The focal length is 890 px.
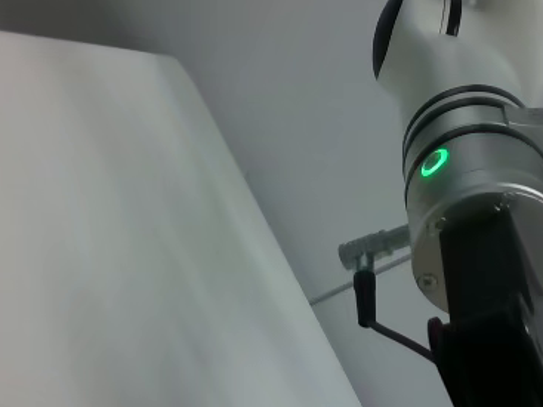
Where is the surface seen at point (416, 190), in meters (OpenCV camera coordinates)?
(0.045, -0.004, 0.275)

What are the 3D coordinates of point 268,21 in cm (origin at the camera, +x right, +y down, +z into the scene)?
(-0.2, -13.8, 69.4)

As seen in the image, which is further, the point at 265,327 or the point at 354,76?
the point at 354,76

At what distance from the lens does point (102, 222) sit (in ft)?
1.471

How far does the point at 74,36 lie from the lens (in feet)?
2.415

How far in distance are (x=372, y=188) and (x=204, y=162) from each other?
13.4 centimetres

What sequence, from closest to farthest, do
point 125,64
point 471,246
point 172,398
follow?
1. point 471,246
2. point 172,398
3. point 125,64

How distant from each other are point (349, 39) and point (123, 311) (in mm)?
336

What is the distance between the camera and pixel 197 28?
0.709m

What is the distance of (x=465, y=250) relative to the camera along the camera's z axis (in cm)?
23.6

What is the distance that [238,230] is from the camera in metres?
0.641

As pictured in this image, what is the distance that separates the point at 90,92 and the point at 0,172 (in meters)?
0.136

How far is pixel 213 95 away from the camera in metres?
0.713

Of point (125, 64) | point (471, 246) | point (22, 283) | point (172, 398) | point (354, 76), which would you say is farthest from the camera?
point (354, 76)

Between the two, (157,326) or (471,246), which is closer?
(471,246)

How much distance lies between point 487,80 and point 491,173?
0.314ft

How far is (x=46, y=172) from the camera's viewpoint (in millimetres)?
422

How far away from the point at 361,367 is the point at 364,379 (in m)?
0.010

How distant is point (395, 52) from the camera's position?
38.4 cm

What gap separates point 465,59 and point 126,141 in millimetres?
231

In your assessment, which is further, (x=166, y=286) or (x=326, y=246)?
(x=326, y=246)

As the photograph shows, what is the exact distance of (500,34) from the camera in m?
0.385

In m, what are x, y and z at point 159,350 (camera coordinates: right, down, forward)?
(-0.054, 0.071, 0.438)
